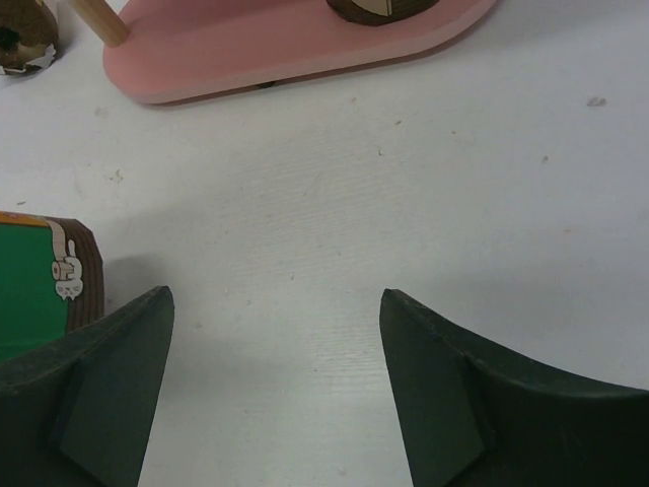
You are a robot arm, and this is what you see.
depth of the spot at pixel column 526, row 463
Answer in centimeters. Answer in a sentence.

The distance from the camera to the spot at pixel column 526, row 463 is 6.5 centimeters.

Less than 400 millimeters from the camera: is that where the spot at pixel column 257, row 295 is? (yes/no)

yes

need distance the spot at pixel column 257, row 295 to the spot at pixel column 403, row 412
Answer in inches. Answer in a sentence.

The direct distance between the spot at pixel column 257, row 295 and the spot at pixel column 403, row 412 works out to 8.4 inches.

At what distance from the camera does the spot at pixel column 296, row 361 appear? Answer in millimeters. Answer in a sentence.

The distance between the lens and the spot at pixel column 296, row 361 is 300 millimeters.

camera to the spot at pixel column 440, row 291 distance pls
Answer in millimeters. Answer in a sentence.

The spot at pixel column 440, row 291 appears at a camera distance of 292 millimeters.

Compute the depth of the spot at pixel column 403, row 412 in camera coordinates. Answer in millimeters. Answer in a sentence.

The depth of the spot at pixel column 403, row 412 is 125 millimeters.

